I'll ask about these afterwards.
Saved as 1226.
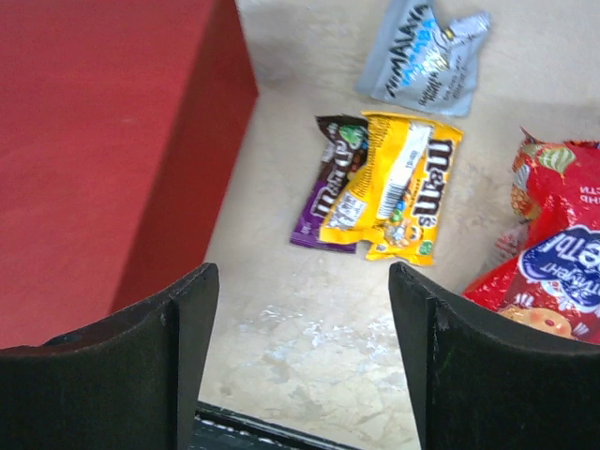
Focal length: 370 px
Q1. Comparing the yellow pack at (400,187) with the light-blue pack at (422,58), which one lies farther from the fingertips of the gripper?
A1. The light-blue pack.

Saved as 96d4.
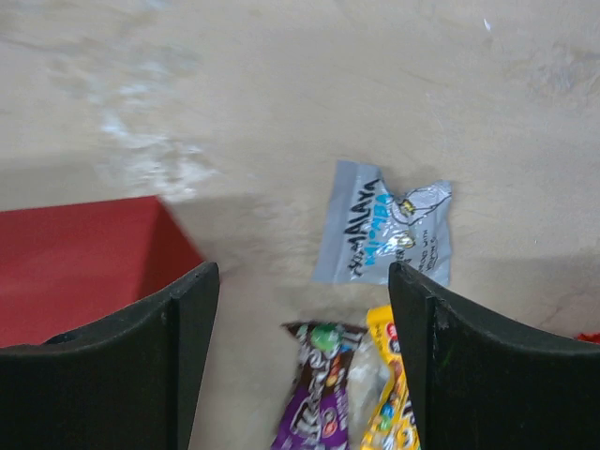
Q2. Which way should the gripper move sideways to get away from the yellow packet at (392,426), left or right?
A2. Left.

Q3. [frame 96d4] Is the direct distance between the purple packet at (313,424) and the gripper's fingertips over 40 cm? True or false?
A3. False.

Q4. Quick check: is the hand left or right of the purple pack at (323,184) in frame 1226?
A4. Left.

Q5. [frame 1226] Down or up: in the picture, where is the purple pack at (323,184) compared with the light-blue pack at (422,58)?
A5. Down.

